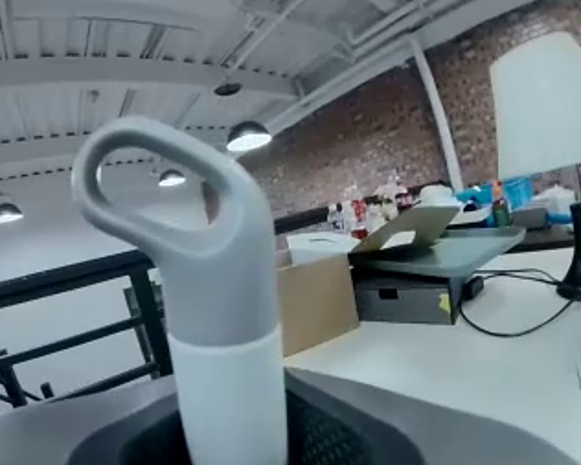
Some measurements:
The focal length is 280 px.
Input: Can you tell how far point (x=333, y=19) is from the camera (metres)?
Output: roughly 2.603 metres
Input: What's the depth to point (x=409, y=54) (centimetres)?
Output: roughly 268.9 centimetres
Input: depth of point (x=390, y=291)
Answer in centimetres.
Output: roughly 43.4 centimetres
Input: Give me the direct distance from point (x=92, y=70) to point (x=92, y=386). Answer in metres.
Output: roughly 2.772 metres
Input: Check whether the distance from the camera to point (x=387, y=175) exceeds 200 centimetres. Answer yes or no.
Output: yes
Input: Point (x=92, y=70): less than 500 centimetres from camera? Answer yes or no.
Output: yes
